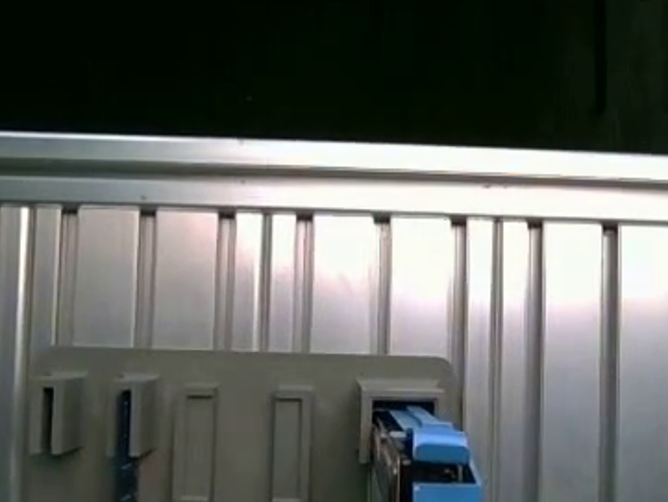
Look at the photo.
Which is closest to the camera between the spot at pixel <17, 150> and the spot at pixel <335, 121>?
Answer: spot at pixel <17, 150>
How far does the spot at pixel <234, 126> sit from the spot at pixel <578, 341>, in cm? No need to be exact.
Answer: 92
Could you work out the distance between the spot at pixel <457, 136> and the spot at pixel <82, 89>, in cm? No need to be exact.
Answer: 61
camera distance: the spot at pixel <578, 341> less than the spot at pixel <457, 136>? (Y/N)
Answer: Y.
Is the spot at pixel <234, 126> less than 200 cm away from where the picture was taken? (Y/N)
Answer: Y.
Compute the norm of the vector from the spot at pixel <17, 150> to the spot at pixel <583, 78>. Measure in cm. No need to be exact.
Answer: 102
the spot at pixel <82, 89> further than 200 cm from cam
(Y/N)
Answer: N.
